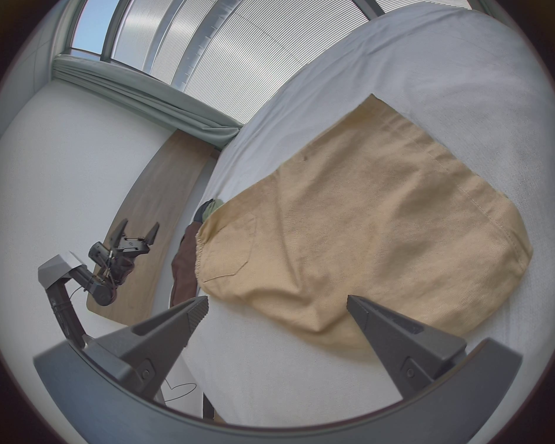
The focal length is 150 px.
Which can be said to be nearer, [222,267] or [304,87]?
[222,267]

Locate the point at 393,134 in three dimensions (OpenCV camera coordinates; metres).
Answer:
(0.128, -0.095, 0.128)

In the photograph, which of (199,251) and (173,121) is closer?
(199,251)

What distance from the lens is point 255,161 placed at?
445 mm

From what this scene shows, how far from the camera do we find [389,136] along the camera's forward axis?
5.19 inches

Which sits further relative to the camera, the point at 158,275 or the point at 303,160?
the point at 158,275

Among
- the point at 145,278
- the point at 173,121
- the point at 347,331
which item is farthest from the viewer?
the point at 173,121

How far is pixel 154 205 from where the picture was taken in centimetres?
82.5

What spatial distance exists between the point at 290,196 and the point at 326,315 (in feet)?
0.492

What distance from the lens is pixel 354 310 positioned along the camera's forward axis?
0.084m

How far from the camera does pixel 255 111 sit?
106.8 cm

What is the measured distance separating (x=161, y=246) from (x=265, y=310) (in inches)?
37.40

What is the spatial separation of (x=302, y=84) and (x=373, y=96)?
1.746 feet

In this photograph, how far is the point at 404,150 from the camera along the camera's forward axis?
0.114 metres

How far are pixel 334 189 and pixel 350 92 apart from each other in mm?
233

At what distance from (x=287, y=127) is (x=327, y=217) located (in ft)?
1.057

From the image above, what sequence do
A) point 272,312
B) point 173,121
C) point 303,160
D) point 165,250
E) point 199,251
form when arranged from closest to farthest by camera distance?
1. point 272,312
2. point 303,160
3. point 199,251
4. point 165,250
5. point 173,121

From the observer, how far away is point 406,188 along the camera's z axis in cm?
10.2

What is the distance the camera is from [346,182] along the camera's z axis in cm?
16.3

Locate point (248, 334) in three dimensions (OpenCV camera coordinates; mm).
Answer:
(-41, 161, 187)

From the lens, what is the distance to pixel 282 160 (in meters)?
0.312

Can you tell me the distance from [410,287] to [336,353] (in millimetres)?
81

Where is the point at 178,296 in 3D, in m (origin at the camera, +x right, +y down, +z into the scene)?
(-0.334, 0.252, 0.428)
